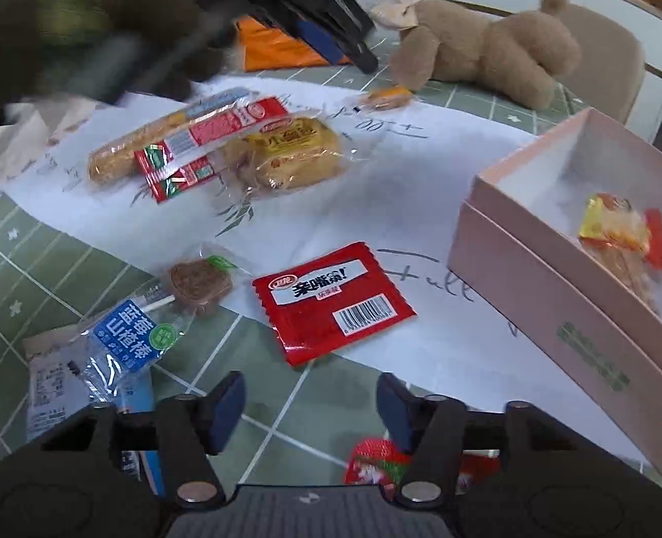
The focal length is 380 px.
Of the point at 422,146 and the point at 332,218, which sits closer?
the point at 332,218

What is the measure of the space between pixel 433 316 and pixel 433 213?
0.084 m

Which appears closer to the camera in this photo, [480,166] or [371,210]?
[371,210]

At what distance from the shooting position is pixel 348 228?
0.242 metres

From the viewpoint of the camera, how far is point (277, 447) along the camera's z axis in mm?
155

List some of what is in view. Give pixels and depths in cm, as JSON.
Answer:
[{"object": "pink box", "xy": [559, 303], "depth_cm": 15.7}, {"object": "red packet", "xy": [335, 298], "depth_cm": 19.9}, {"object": "blue-labelled lollipop", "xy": [152, 323], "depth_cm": 17.3}, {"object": "small red-green candy", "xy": [376, 461], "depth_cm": 14.3}, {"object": "yellow cake pack", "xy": [294, 156], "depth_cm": 25.0}, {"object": "wrapped yellow-and-red snack", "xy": [620, 232], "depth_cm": 21.6}]

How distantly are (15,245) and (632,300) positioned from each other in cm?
43.1

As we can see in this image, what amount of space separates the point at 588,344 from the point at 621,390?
31mm

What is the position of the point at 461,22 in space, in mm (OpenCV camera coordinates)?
(150, -278, 343)

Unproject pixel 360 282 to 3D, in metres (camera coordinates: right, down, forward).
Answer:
(0.016, 0.007, 0.206)

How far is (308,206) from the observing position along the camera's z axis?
257 mm

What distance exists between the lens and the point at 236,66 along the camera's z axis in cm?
45.2

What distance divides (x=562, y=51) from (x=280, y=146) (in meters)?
0.338

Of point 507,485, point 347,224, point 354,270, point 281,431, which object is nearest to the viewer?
point 507,485

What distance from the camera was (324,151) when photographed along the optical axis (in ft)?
0.822

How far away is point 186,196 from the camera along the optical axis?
27.2cm

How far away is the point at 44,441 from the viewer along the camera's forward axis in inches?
2.29

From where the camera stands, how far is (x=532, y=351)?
0.180 m
